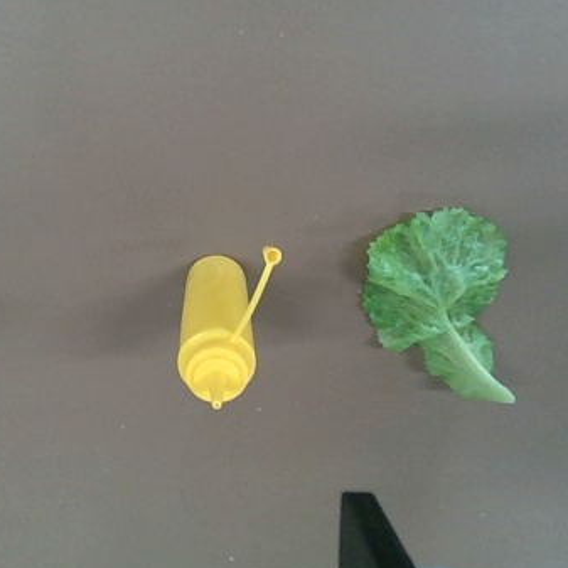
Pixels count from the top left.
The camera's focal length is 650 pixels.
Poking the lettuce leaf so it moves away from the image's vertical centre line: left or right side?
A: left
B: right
A: left
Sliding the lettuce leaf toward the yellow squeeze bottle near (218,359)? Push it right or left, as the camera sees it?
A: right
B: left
B: left
